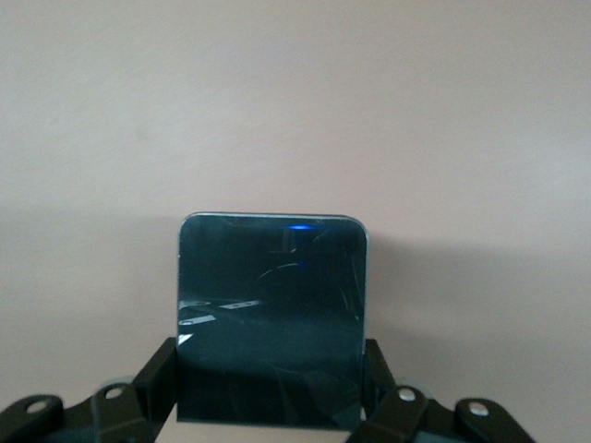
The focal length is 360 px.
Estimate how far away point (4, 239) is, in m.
0.199
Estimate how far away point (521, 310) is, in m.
0.204
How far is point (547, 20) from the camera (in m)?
0.195
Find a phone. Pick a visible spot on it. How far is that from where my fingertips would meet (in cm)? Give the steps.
Where the fingertips would meet: pixel (274, 353), depth ~ 16.4 cm
Phone: pixel (271, 339), depth ~ 13.6 cm
Ahead = object depth - fingertip depth = 13.6 - 16.4 = -2.8 cm
Right of the fingertips ~ 0.1 cm
Down from the fingertips ~ -1.5 cm
Distance = sqrt(ahead**2 + right**2 + down**2) = sqrt((-2.8)**2 + 0.1**2 + (-1.5)**2) = 3.2 cm
